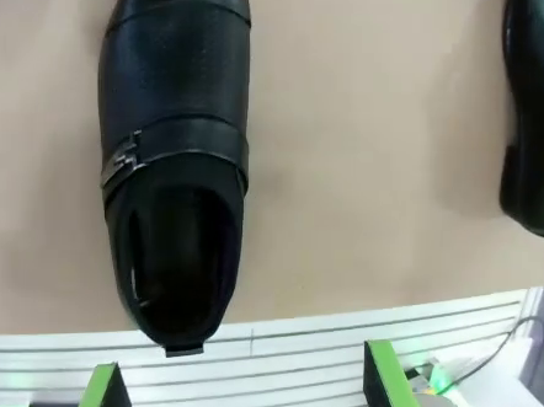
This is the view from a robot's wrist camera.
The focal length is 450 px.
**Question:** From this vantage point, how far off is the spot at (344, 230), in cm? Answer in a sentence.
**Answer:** Looking through the camera, the spot at (344, 230) is about 36.8cm away.

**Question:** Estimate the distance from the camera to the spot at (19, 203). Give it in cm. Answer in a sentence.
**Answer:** The spot at (19, 203) appears at a camera distance of 28.3cm.

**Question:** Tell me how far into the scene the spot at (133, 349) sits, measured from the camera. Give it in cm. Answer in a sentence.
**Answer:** Along the camera's viewing axis, the spot at (133, 349) is 49.5cm out.

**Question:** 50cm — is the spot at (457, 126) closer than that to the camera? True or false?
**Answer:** true

